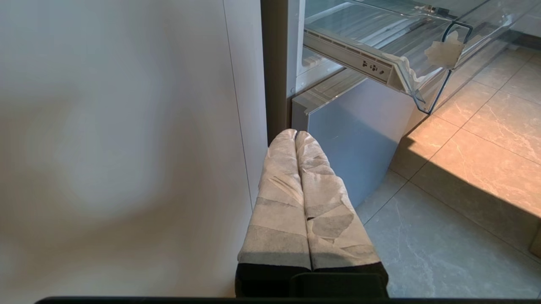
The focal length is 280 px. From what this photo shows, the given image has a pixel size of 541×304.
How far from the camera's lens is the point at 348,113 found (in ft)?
2.077

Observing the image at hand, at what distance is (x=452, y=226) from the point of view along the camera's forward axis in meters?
1.196

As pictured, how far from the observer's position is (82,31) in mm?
280

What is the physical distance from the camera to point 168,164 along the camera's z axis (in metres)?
0.460

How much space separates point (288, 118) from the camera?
1.926 ft

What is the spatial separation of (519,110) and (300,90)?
183.3cm

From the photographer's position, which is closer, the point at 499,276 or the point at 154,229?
the point at 154,229

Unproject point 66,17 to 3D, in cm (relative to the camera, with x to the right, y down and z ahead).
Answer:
(-19.3, -13.2, 26.6)

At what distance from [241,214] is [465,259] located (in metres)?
0.983

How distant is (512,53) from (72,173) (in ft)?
9.191

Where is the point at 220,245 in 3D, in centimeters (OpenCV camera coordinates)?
(-12.7, 24.1, 74.0)

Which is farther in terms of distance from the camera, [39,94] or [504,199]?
[504,199]

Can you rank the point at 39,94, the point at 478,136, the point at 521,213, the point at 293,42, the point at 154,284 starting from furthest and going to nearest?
the point at 478,136 → the point at 521,213 → the point at 154,284 → the point at 293,42 → the point at 39,94

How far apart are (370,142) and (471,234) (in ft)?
2.433

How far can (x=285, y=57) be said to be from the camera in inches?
19.42

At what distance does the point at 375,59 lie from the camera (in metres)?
0.448

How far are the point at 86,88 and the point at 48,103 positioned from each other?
0.128 feet

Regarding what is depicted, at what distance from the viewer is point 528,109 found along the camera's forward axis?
5.470 feet

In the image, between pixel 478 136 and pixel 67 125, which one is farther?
pixel 478 136

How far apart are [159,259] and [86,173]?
0.971 ft

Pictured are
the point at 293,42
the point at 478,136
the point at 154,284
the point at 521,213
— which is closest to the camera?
the point at 293,42

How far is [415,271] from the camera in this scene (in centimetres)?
107.8

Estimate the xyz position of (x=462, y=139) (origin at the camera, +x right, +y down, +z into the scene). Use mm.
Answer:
(1076, -86, 1521)
